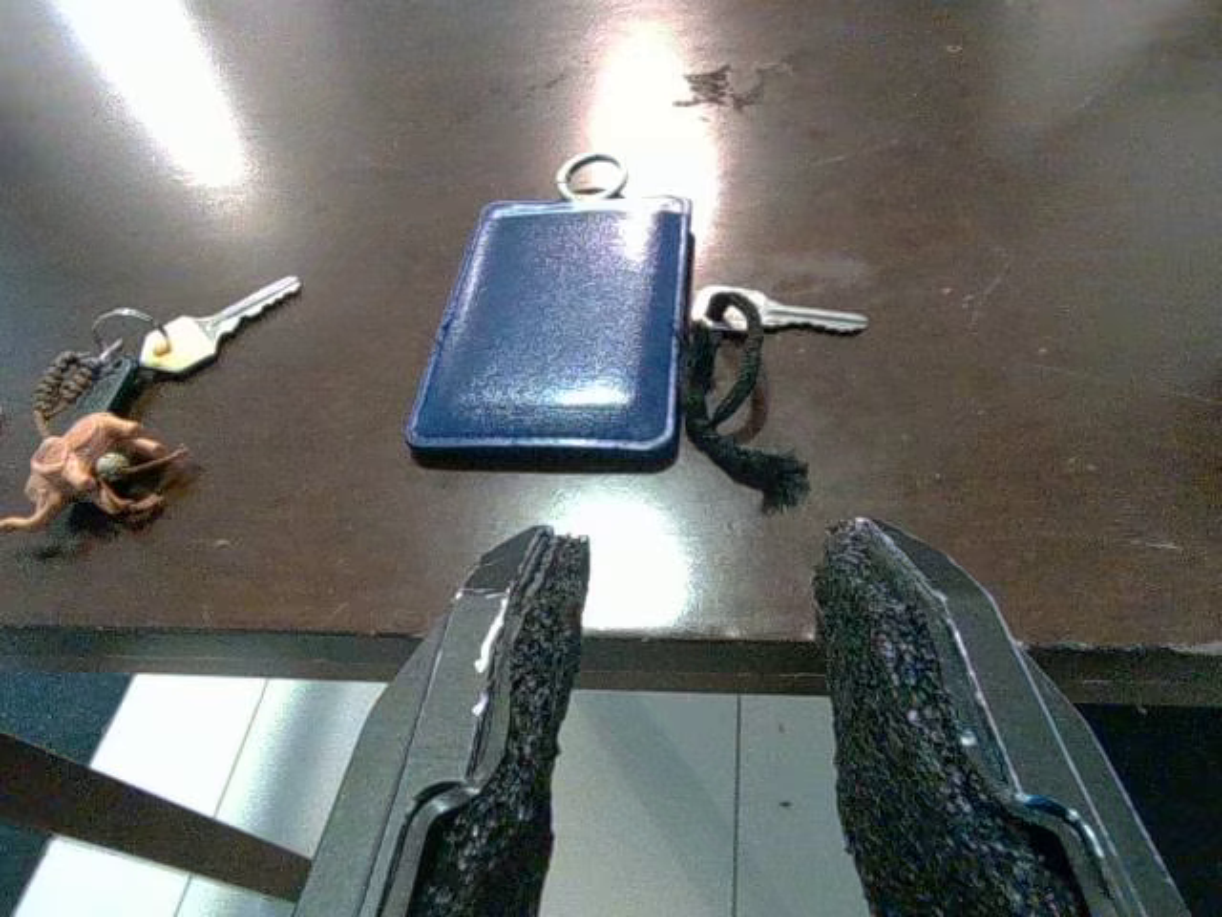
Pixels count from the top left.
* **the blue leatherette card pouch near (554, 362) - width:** 7.0 cm
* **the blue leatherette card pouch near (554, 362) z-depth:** 21.0 cm
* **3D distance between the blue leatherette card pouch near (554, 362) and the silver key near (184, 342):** 11.7 cm
